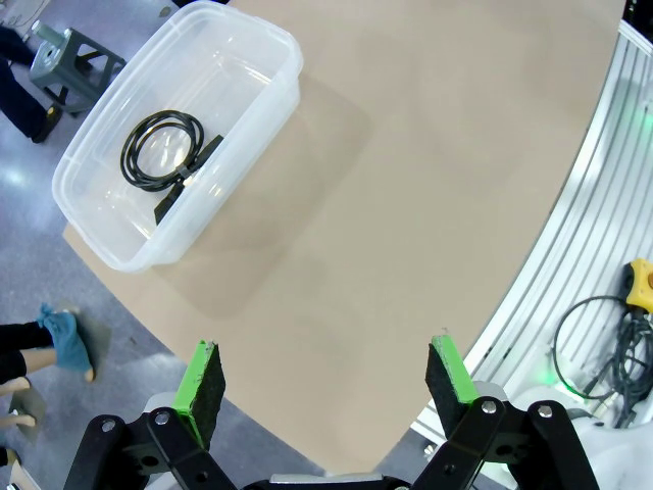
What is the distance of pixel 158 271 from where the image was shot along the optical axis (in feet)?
1.570

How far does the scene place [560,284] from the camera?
54.3cm

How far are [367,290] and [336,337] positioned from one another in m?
0.068

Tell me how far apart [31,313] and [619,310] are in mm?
2368

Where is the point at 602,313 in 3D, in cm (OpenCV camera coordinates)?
(49.7, 11.0, 52.3)

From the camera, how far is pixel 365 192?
0.453 meters

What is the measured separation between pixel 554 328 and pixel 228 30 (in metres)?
0.683

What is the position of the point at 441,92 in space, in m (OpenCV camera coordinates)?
(0.159, -0.218, 0.455)

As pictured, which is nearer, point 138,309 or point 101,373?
point 138,309

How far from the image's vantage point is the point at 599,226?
54.2cm

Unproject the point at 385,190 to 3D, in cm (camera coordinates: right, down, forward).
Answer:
(7.5, -7.7, 45.0)

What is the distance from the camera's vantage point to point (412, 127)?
455mm

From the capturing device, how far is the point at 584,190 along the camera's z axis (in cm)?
55.2

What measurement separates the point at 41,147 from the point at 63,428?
61.94 inches

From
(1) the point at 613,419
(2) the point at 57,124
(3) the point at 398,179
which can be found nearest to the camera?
(3) the point at 398,179

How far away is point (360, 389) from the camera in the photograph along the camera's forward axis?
0.426 meters

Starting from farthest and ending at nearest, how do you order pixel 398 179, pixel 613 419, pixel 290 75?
pixel 613 419 > pixel 398 179 > pixel 290 75

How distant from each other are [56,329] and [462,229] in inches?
65.51

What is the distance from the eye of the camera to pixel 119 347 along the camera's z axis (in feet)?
4.717

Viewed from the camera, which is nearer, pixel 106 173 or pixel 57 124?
pixel 106 173

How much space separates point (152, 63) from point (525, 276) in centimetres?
65.4

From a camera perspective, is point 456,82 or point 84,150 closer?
point 84,150

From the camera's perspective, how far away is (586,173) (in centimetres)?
55.4
